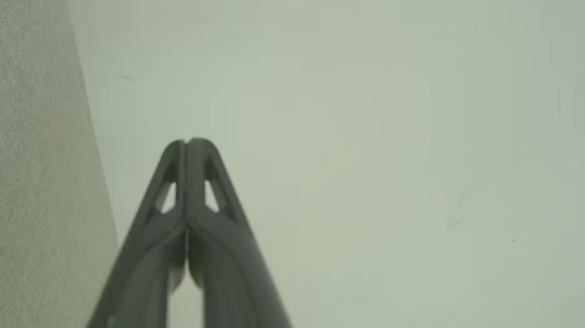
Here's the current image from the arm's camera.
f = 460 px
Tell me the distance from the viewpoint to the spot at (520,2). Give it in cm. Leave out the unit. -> 57.7
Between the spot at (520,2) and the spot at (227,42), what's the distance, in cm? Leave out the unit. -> 33.7
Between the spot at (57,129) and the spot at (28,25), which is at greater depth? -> spot at (57,129)
